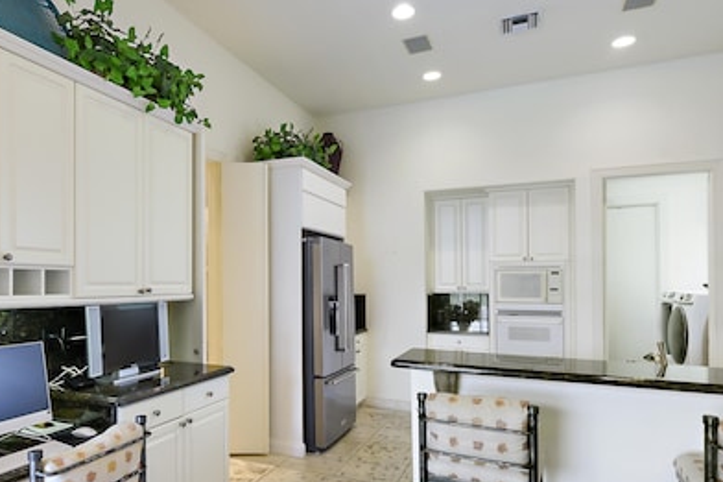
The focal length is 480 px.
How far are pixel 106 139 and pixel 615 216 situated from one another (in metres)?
6.48

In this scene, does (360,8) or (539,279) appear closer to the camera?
(360,8)

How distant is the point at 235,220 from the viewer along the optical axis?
3946 millimetres

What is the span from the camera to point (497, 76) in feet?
16.4

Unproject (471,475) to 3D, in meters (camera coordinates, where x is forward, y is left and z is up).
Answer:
(1.85, -0.42, -0.92)

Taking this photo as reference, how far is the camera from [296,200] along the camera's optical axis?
13.1 feet

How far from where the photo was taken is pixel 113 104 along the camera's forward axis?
7.85ft

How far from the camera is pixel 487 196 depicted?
215 inches

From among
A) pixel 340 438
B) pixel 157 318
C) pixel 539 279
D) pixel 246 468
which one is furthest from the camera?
pixel 539 279

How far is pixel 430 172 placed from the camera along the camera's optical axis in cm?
548

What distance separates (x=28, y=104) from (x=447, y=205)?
14.6 feet

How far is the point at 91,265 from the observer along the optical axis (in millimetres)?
2189

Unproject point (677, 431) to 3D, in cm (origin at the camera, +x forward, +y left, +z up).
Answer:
(210, -128, -80)

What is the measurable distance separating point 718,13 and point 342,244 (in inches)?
128

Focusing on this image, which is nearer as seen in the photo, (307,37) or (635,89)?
(307,37)

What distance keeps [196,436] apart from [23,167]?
1628 mm

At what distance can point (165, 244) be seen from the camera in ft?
8.92

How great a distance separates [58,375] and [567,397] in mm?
2492

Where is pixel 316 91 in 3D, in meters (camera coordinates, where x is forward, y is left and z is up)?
(5.14, 0.52, 1.52)

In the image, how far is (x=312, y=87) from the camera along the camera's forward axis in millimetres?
5039

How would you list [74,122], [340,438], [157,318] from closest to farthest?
[74,122] < [157,318] < [340,438]

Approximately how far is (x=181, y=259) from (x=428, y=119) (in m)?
3.52

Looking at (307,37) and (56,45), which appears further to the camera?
(307,37)
